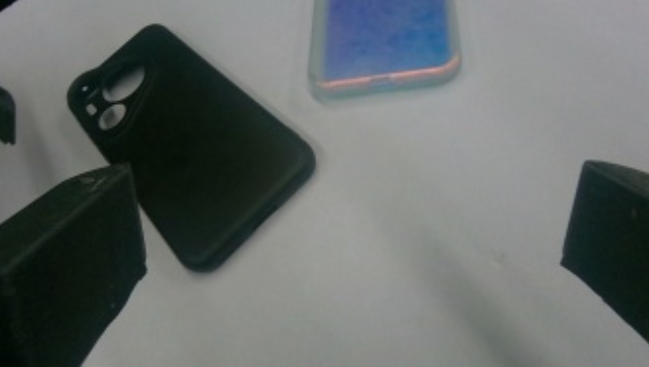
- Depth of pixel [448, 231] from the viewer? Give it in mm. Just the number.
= 168
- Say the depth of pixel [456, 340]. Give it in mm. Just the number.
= 149
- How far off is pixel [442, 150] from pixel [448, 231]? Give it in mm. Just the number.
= 37
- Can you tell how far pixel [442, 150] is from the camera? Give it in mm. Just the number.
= 185
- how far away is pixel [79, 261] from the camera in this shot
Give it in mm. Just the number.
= 66
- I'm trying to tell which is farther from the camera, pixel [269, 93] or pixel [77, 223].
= pixel [269, 93]
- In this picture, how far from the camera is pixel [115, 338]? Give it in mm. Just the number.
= 187
